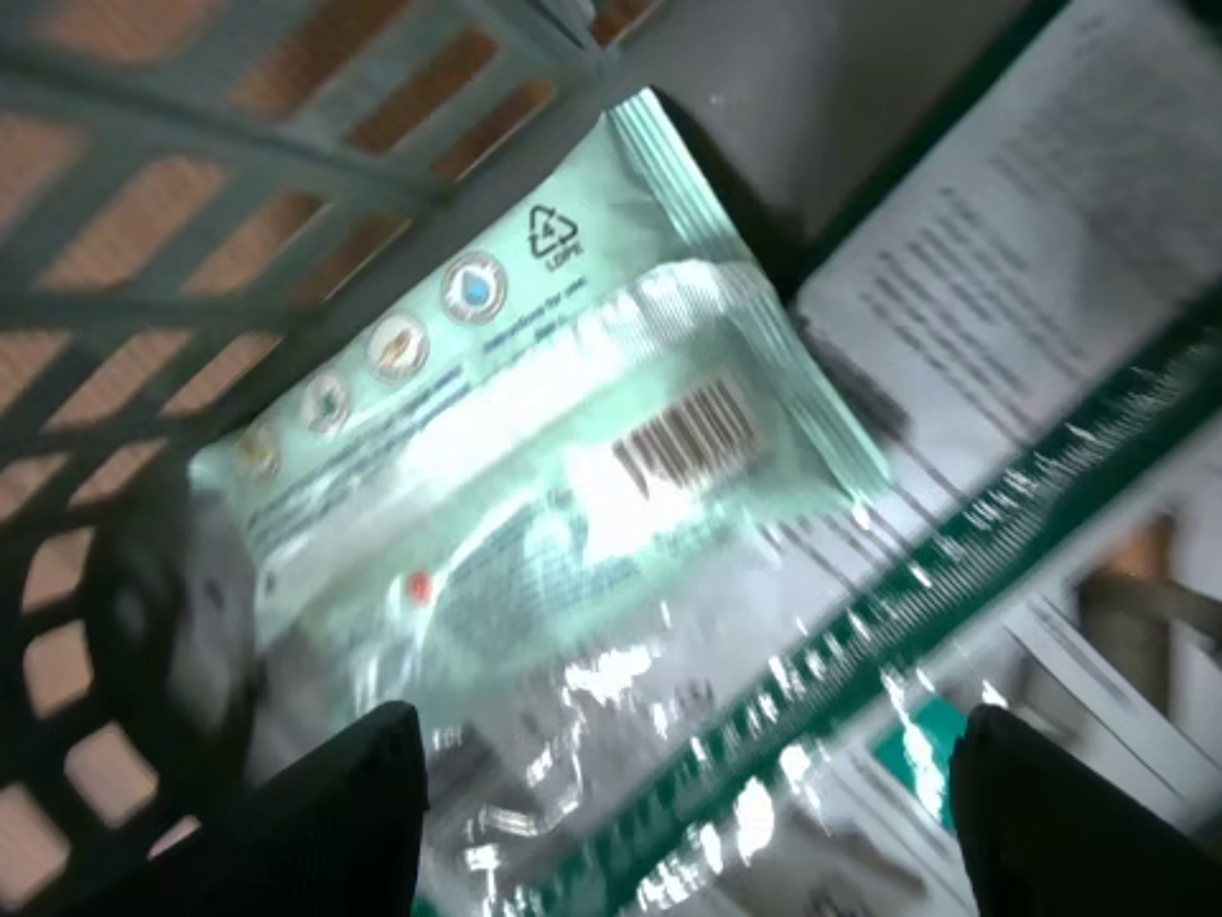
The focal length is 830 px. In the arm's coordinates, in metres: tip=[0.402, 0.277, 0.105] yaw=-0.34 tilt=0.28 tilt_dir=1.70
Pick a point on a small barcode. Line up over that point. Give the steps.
Small barcode: at (693, 444)
Spot straight below the gripper: (724, 553)
Gap right in the picture ≈ -0.006 m
Gap up in the picture ≈ 0.024 m
Picture right, in the arm's axes = (cos(yaw), sin(yaw)) = (cos(-0.34), sin(-0.34)) = (0.943, -0.333)
Picture up, in the arm's axes = (-sin(yaw), cos(yaw)) = (0.333, 0.943)
Move = gap right * picture right + gap up * picture up = -0.006 * (0.943, -0.333) + 0.024 * (0.333, 0.943) = (0.002, 0.025) m
Goal = tip + move = (0.402, 0.277) + (0.002, 0.025) = (0.404, 0.302) m
Length of the move = sqrt(0.002^2 + 0.025^2) = 0.025 m
Lined up to begin with (within 0.02 m)? 0.025 >= 0.02, so no
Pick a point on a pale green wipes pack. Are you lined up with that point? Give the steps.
Pale green wipes pack: at (576, 416)
Spot straight below the gripper: (724, 553)
Gap right in the picture ≈ -0.028 m
Gap up in the picture ≈ 0.028 m
Picture right, in the arm's axes = (cos(yaw), sin(yaw)) = (cos(-0.34), sin(-0.34)) = (0.943, -0.333)
Picture up, in the arm's axes = (-sin(yaw), cos(yaw)) = (0.333, 0.943)
Move = gap right * picture right + gap up * picture up = -0.028 * (0.943, -0.333) + 0.028 * (0.333, 0.943) = (-0.017, 0.036) m
Goal = tip + move = (0.402, 0.277) + (-0.017, 0.036) = (0.385, 0.313) m
Length of the move = sqrt((-0.017)^2 + 0.036^2) = 0.040 m
Lined up (within 0.02 m)? 0.040 >= 0.02, so no
